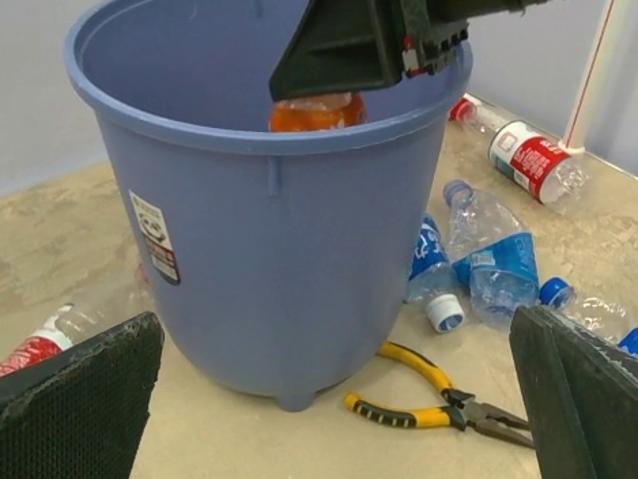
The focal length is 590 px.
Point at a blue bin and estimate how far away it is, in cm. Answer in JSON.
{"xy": [282, 212], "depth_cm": 31.6}
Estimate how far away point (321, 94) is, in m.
0.310
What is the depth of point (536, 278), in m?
0.559
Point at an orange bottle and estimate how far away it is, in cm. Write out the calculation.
Location: (333, 110)
Edges: (271, 116), (363, 109)
Size in the image = √((363 - 271)² + (116 - 109)²) = 92 px
Actual size ≈ 5.5 cm
Depth = focal length × actual size / size in the image = 590 × 5.5 / 92 = 35.3 cm
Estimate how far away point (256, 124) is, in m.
0.521
